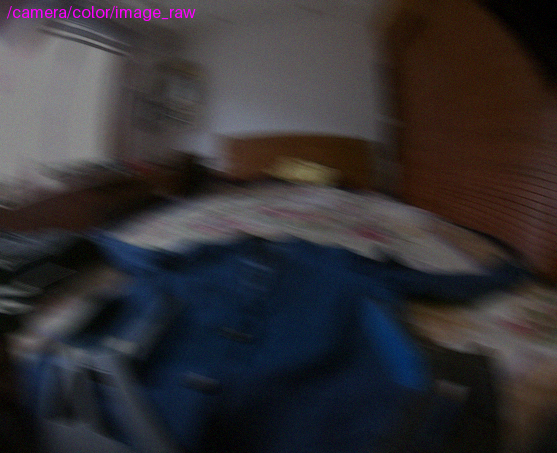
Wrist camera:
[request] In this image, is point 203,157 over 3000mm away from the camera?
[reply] No.
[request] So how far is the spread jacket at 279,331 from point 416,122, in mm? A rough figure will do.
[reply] 1442
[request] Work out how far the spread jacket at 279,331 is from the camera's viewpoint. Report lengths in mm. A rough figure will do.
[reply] 248
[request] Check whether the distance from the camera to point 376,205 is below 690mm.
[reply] No.
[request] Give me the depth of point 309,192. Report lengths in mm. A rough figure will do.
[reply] 1466
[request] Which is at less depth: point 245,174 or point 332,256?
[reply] point 332,256
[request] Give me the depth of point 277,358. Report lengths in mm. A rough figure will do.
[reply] 194
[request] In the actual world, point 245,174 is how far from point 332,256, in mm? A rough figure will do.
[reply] 1539
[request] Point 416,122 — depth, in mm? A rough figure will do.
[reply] 1012
